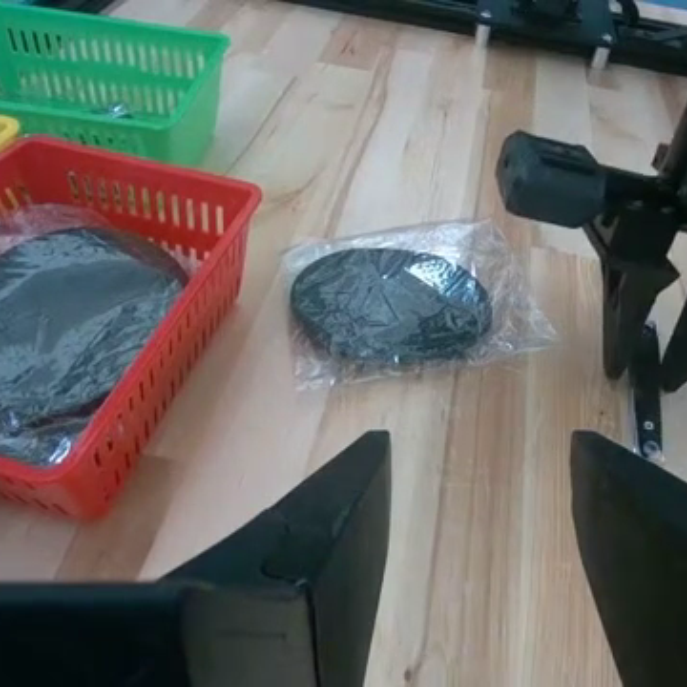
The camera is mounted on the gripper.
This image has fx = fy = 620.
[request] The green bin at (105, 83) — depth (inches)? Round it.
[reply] about 15 inches
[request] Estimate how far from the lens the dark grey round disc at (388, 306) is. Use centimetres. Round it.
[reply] about 30 centimetres
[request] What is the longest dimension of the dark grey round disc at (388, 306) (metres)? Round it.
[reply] about 0.10 metres
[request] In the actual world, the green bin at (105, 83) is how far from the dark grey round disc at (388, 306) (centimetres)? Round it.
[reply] about 25 centimetres
